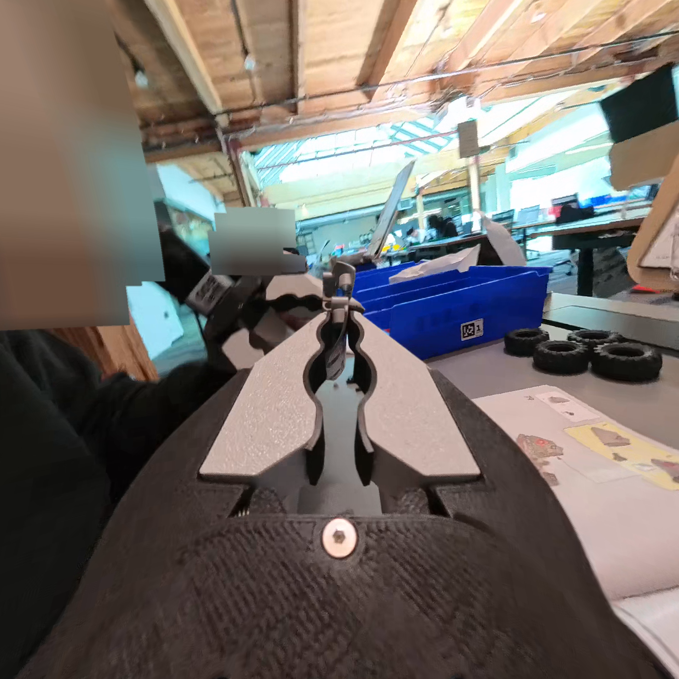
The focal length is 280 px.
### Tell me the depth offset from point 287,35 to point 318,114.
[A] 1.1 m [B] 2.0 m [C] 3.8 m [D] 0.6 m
[A]

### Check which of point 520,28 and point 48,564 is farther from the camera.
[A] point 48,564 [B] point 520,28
[B]

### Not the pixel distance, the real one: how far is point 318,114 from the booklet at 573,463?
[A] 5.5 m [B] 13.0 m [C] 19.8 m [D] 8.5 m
[A]

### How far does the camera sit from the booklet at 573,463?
0.2 m.

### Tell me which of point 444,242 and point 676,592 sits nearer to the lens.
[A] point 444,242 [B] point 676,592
[B]

